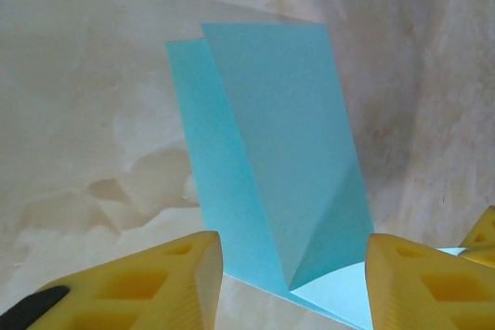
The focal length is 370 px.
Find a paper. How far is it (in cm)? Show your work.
Position in the image: (246, 178)
Opposite edges: (244, 24), (307, 307)
Size in the image = √((307 − 244)² + (307 − 24)²) = 290 px
Physical size ≈ 11.7 cm
Depth = focal length × physical size / size in the image = 370 × 11.7 / 290 = 14.9 cm
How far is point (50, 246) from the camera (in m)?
0.114
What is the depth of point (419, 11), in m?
0.287
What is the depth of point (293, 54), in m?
0.177
